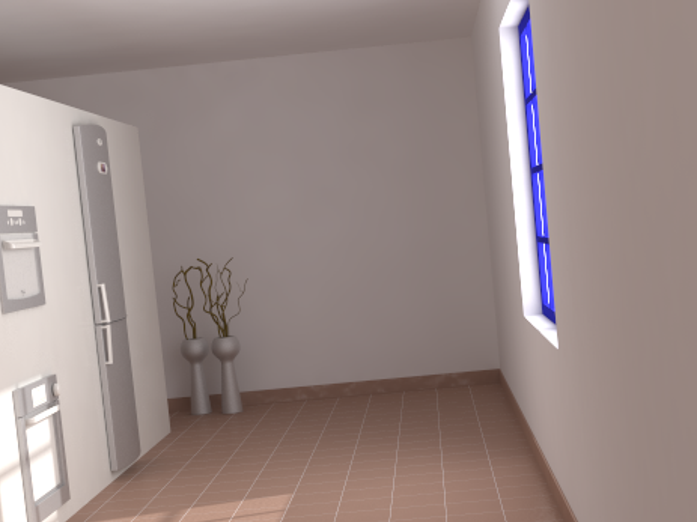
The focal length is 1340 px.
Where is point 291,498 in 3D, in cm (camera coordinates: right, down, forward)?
(-27, 111, 620)

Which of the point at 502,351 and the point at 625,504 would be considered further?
the point at 502,351

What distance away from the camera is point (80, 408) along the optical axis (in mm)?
6656

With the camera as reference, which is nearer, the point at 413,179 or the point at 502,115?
the point at 502,115

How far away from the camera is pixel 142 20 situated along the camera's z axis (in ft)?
25.0

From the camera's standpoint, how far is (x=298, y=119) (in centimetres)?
971

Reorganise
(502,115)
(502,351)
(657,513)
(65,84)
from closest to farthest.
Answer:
(657,513) < (502,115) < (502,351) < (65,84)

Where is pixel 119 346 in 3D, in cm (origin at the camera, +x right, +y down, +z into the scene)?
(-125, 47, 734)

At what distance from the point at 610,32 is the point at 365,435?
200 inches

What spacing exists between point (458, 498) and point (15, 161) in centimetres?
247

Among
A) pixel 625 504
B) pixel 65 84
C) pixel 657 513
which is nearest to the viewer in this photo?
pixel 657 513

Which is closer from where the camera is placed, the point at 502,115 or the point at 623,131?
the point at 623,131

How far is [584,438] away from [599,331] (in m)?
0.74

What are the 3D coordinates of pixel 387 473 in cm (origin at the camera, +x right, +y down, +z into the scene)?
(20, 106, 660)

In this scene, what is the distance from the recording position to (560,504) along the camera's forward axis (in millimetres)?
5330

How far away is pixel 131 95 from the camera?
9781 millimetres

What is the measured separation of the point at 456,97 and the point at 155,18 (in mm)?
2765

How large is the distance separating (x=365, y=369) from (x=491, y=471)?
3424 mm

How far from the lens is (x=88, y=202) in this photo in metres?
7.08

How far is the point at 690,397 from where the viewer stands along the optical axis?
2.43m

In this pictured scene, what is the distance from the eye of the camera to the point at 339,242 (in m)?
9.73

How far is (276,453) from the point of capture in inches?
296

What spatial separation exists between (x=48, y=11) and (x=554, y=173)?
354 centimetres
